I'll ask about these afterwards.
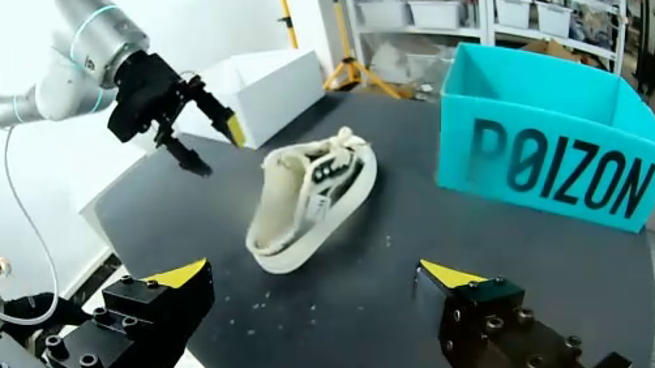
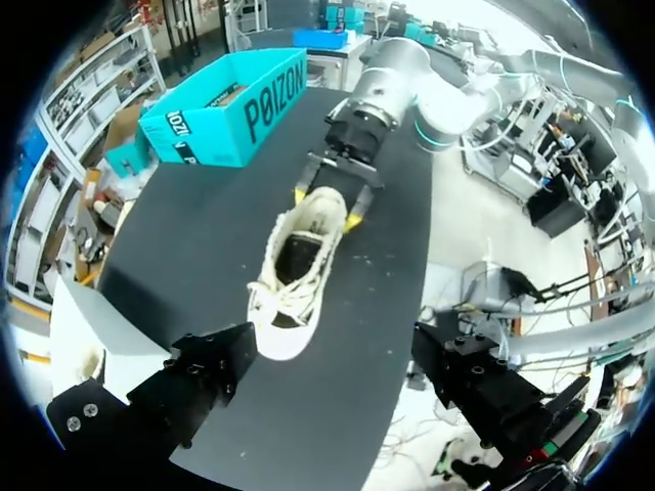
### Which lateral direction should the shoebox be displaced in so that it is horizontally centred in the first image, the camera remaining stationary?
left

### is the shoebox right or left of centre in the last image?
left

